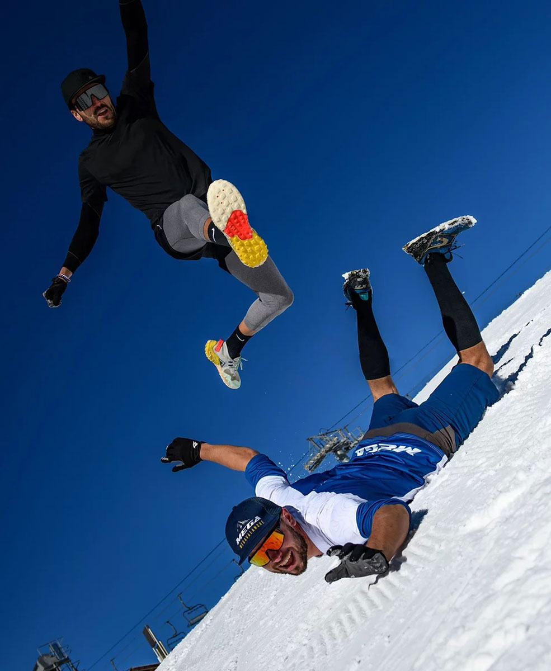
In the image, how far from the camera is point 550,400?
252 cm

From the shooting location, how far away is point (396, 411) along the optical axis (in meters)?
4.02

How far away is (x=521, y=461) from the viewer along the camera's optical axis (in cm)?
201

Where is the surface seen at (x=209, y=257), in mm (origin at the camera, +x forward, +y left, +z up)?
(4113, 520, 615)

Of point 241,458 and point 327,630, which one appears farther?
point 241,458

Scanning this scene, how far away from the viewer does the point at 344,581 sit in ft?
9.27

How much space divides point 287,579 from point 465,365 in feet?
8.06

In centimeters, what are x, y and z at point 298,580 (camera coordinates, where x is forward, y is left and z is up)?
(405, -18, -190)

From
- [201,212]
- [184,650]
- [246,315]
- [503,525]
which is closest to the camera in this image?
[503,525]

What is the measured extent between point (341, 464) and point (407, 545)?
3.46 feet

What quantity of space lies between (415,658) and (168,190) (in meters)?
3.36

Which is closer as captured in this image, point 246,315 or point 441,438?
point 441,438

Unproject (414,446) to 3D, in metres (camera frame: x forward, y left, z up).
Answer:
(3.29, -0.87, -0.70)

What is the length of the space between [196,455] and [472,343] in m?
2.41

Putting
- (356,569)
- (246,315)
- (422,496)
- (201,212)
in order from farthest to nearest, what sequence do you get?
(246,315)
(201,212)
(422,496)
(356,569)

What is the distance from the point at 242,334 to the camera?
178 inches

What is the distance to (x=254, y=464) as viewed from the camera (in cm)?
370

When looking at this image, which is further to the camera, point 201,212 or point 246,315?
point 246,315

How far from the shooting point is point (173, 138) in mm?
3908

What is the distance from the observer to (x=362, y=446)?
355 cm

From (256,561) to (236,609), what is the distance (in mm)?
3305

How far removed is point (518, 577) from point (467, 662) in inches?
9.6

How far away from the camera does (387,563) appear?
81.0 inches
